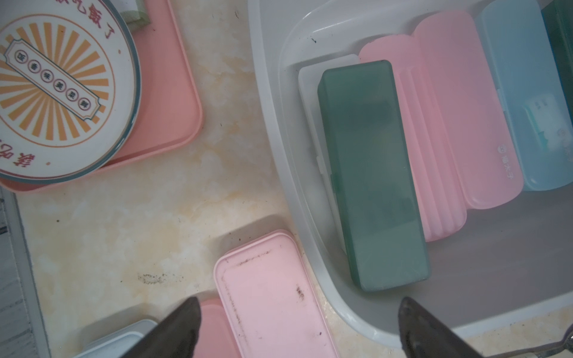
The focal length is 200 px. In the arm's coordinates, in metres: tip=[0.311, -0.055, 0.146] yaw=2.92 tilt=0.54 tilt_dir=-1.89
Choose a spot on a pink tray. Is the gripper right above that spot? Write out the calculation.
Pink tray: pixel (265, 290)
Going straight down, the gripper lands at: (286, 249)
Gap right in the picture: about -0.021 m
Gap up in the picture: about -0.037 m
Picture right, in the arm's axes = (cos(yaw), sin(yaw)) = (cos(2.92), sin(2.92)) = (-0.976, 0.220)
Picture up, in the arm's axes = (-sin(yaw), cos(yaw)) = (-0.220, -0.976)
Move = gap right * picture right + gap up * picture up = -0.021 * (-0.976, 0.220) + (-0.037) * (-0.220, -0.976) = (0.029, 0.031) m
Goal = tip + move = (0.311, -0.055) + (0.029, 0.031) = (0.340, -0.024) m
Distance to move = sqrt(0.029^2 + 0.031^2) = 0.042 m
Lined up (within 0.02 m)? 0.042 >= 0.02, so no
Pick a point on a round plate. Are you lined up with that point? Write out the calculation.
Round plate: pixel (70, 76)
Going straight down, the gripper lands at: (286, 249)
Gap right in the picture: about -0.227 m
Gap up in the picture: about 0.171 m
Picture right, in the arm's axes = (cos(yaw), sin(yaw)) = (cos(2.92), sin(2.92)) = (-0.976, 0.220)
Picture up, in the arm's axes = (-sin(yaw), cos(yaw)) = (-0.220, -0.976)
Move = gap right * picture right + gap up * picture up = -0.227 * (-0.976, 0.220) + 0.171 * (-0.220, -0.976) = (0.184, -0.217) m
Goal = tip + move = (0.311, -0.055) + (0.184, -0.217) = (0.495, -0.272) m
Distance to move = sqrt(0.184^2 + (-0.217)^2) = 0.285 m
Lined up (within 0.02 m)? 0.285 >= 0.02, so no
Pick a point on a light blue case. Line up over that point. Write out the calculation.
Light blue case: pixel (510, 24)
Going straight down, the gripper lands at: (286, 249)
Gap right in the picture: about 0.253 m
Gap up in the picture: about 0.232 m
Picture right, in the arm's axes = (cos(yaw), sin(yaw)) = (cos(2.92), sin(2.92)) = (-0.976, 0.220)
Picture up, in the arm's axes = (-sin(yaw), cos(yaw)) = (-0.220, -0.976)
Move = gap right * picture right + gap up * picture up = 0.253 * (-0.976, 0.220) + 0.232 * (-0.220, -0.976) = (-0.298, -0.171) m
Goal = tip + move = (0.311, -0.055) + (-0.298, -0.171) = (0.013, -0.226) m
Distance to move = sqrt((-0.298)^2 + (-0.171)^2) = 0.344 m
Lined up to begin with (within 0.02 m)? 0.344 >= 0.02, so no
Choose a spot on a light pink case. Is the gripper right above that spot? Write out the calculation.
Light pink case: pixel (458, 139)
Going straight down, the gripper lands at: (286, 249)
Gap right in the picture: about 0.188 m
Gap up in the picture: about 0.108 m
Picture right, in the arm's axes = (cos(yaw), sin(yaw)) = (cos(2.92), sin(2.92)) = (-0.976, 0.220)
Picture up, in the arm's axes = (-sin(yaw), cos(yaw)) = (-0.220, -0.976)
Move = gap right * picture right + gap up * picture up = 0.188 * (-0.976, 0.220) + 0.108 * (-0.220, -0.976) = (-0.207, -0.064) m
Goal = tip + move = (0.311, -0.055) + (-0.207, -0.064) = (0.104, -0.119) m
Distance to move = sqrt((-0.207)^2 + (-0.064)^2) = 0.217 m
Lined up (within 0.02 m)? 0.217 >= 0.02, so no
